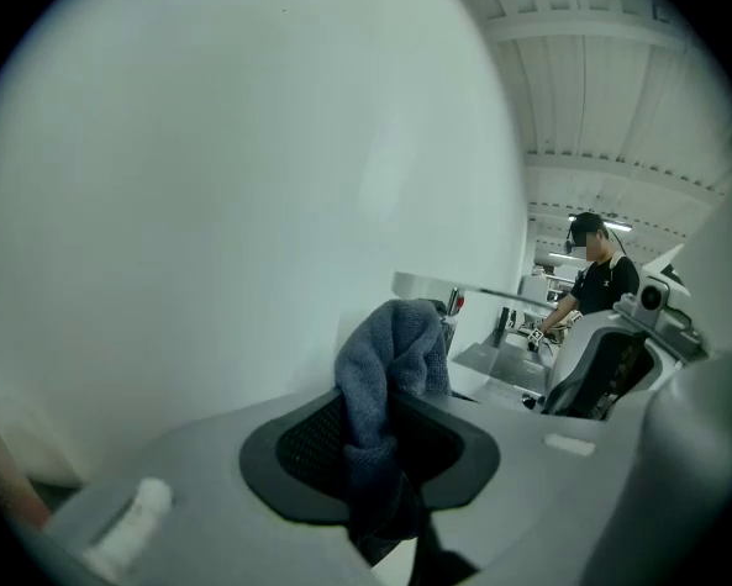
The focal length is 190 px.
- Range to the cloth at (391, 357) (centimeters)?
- ~9.7 cm
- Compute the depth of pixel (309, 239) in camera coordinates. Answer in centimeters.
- ~12.3 cm
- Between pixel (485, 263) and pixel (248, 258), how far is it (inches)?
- ~23.3 in
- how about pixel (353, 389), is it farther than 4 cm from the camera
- yep
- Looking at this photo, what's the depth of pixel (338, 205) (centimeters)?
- ~13.3 cm
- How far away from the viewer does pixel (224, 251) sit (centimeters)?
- ~8.6 cm
